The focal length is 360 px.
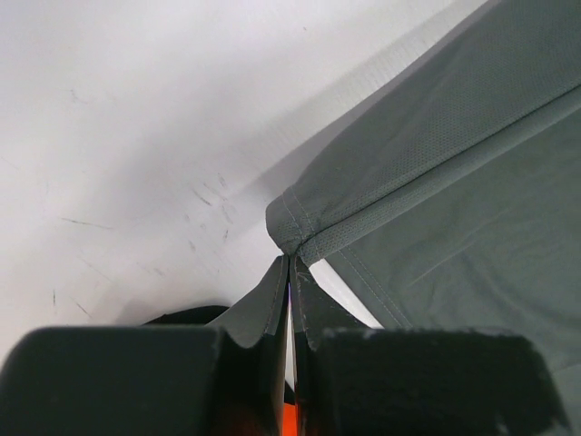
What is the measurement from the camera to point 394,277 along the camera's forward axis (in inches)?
10.58

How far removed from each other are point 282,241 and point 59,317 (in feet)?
0.820

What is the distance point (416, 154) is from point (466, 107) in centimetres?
3.6

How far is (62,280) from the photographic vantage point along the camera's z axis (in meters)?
0.290

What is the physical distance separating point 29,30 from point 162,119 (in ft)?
0.337

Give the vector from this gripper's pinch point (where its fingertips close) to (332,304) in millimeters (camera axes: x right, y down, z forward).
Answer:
(12, 4, -56)

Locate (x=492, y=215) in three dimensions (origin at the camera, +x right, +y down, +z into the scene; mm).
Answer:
(142, -6, 251)

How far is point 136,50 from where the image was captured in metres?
0.235

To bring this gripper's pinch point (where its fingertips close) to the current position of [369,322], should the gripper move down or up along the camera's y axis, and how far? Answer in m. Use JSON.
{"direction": "down", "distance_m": 0.061}

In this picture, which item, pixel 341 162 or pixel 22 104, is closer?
pixel 341 162

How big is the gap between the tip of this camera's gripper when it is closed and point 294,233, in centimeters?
1.7

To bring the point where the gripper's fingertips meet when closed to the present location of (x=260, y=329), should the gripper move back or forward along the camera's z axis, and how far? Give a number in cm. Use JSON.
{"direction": "back", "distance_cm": 7.4}

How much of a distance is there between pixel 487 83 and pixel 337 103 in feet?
0.297

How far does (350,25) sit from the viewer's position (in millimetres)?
222

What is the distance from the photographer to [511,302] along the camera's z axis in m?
0.268

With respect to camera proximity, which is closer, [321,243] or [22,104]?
[321,243]

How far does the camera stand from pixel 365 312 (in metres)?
0.279

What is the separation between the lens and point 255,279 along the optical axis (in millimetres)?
277

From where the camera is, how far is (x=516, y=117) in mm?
175

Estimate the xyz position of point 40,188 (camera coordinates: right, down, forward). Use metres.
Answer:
(-0.193, -0.027, 0.268)

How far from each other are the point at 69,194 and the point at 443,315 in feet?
0.993

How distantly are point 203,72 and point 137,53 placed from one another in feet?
0.152

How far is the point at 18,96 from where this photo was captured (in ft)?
0.818

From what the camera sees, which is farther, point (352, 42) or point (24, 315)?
point (24, 315)

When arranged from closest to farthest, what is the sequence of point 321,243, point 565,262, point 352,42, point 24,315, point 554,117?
point 321,243 < point 554,117 < point 352,42 < point 565,262 < point 24,315

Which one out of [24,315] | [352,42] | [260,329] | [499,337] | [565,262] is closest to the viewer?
[499,337]

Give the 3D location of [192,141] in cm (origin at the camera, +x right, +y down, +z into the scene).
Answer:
(-7.0, -5.8, 25.0)
